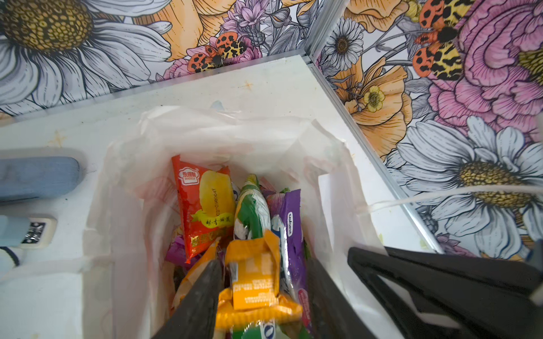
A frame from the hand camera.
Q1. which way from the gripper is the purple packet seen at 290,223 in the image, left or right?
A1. Right.

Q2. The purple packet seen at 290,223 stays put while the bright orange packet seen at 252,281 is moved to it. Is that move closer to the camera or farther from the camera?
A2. Farther.

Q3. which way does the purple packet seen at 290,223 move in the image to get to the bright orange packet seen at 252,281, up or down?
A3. Down.

